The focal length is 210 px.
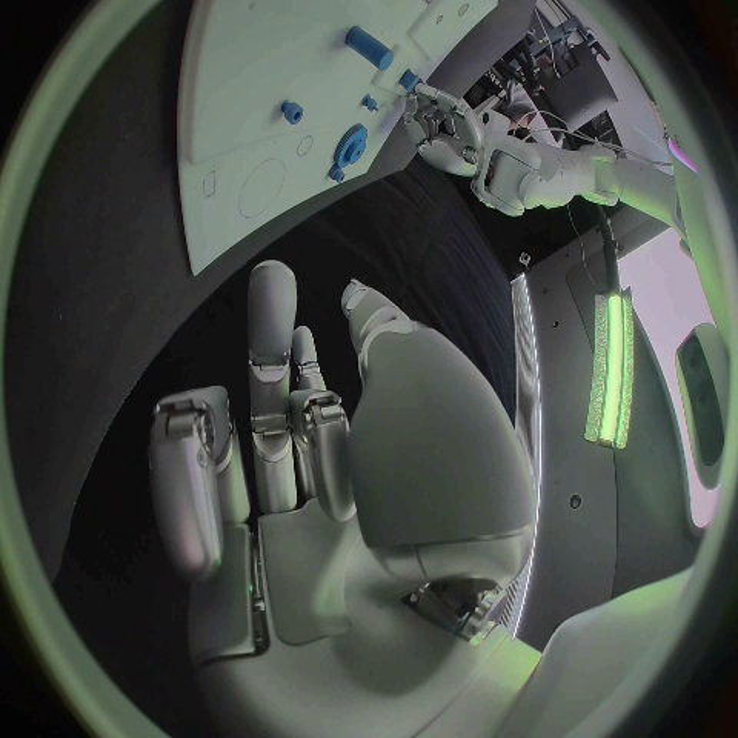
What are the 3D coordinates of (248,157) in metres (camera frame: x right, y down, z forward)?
(-0.110, -0.162, 0.142)

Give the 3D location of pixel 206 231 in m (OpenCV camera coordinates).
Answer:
(-0.161, -0.113, 0.161)

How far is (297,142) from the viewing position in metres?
0.179

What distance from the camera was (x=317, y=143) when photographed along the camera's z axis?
20.6 centimetres

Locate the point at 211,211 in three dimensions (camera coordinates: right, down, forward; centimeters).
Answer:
(-14.8, -12.3, 14.9)

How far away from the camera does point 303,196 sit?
0.276 m

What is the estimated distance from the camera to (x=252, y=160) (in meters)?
0.150

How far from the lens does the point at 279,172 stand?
7.70 inches

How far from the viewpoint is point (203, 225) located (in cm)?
15.2

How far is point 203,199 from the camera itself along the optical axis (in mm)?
131

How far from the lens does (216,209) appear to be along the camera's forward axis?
15.3cm

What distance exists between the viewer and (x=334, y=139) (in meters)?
0.222
